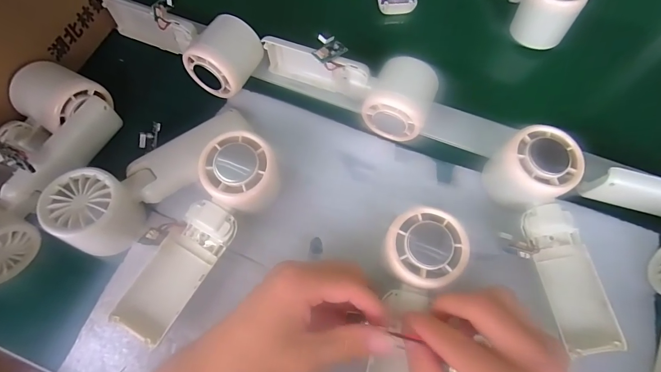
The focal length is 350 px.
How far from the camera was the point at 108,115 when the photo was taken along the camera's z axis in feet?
1.021

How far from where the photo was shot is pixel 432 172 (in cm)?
31.8

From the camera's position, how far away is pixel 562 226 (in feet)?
0.894

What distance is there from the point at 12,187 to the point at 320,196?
0.778ft

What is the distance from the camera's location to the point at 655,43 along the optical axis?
0.581 meters

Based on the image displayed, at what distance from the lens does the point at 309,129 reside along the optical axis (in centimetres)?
32.4

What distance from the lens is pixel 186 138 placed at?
29.9cm

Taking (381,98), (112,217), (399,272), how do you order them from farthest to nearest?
(381,98) > (112,217) > (399,272)

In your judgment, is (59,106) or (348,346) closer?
(348,346)

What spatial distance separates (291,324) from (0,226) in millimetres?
231

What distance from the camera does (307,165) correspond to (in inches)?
12.20

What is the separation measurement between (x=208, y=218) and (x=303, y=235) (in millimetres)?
78

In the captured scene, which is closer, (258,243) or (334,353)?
(334,353)

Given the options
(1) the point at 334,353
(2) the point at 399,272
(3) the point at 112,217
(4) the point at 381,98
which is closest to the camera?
(1) the point at 334,353

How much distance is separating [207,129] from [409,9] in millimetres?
263

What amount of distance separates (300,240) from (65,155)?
20.4cm

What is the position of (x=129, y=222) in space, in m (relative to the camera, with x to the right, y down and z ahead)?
(-0.161, 0.029, 0.283)

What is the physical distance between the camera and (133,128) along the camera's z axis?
33.9 centimetres

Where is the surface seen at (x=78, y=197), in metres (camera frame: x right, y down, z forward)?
(-0.183, 0.008, 0.256)

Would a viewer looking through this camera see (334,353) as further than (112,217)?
No

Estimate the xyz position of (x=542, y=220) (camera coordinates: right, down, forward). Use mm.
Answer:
(163, 26, 271)

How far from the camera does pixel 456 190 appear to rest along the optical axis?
30.9cm

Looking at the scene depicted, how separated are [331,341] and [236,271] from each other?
4.05 inches
